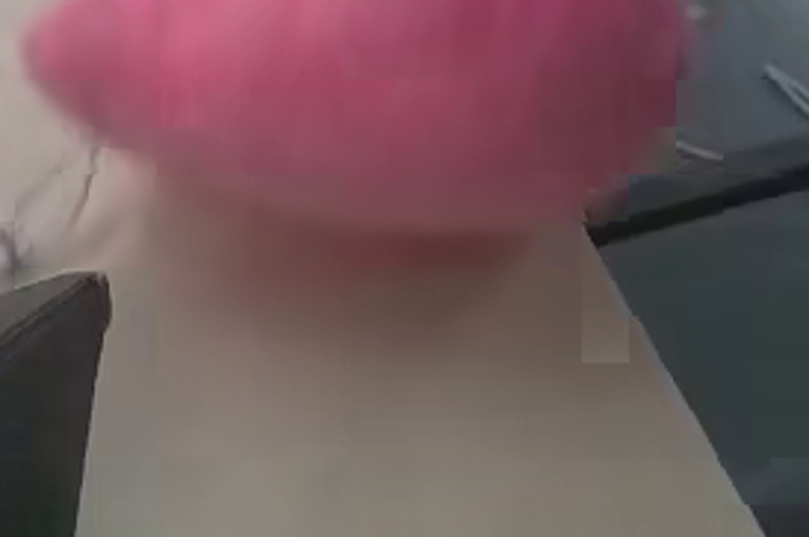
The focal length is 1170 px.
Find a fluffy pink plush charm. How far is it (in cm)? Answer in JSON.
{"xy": [426, 30], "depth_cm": 13.6}
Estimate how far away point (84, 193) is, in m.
0.215
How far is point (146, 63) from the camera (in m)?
0.154
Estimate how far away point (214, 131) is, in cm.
15.3
